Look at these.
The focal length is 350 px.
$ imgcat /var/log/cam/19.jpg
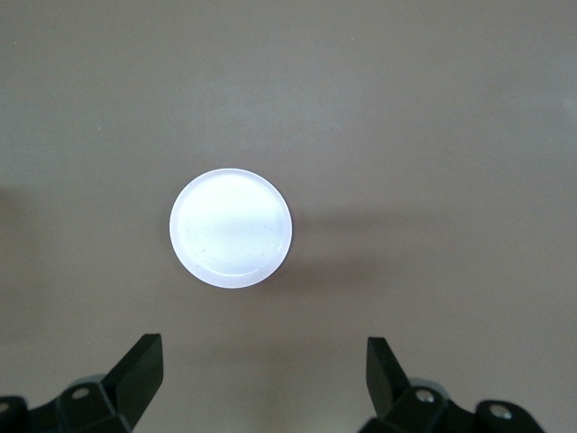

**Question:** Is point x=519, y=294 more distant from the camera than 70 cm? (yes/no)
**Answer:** no

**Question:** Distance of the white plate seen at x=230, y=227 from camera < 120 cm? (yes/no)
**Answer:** yes

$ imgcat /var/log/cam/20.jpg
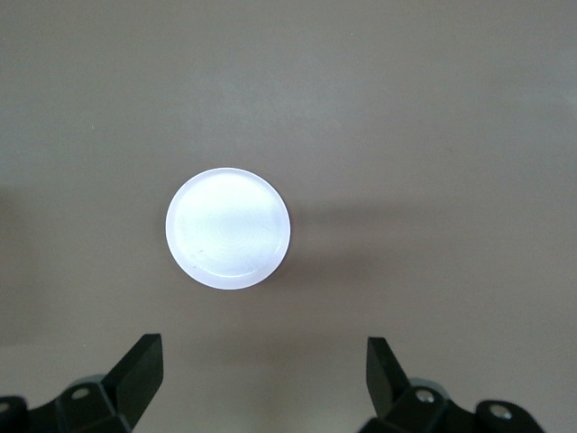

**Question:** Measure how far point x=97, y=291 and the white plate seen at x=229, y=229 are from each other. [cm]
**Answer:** 23.8 cm

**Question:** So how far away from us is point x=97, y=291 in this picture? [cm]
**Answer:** 55.1 cm

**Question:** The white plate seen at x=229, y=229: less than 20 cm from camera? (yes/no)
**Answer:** no

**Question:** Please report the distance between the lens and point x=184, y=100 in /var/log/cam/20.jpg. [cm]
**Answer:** 50.2 cm

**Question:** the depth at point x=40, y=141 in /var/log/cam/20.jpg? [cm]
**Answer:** 50.9 cm

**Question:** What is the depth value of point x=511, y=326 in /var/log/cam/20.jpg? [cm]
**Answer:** 56.5 cm

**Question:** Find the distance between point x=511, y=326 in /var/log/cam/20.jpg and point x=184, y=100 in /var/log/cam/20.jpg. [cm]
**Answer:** 62.4 cm

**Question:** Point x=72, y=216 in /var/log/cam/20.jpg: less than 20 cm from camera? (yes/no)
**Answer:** no

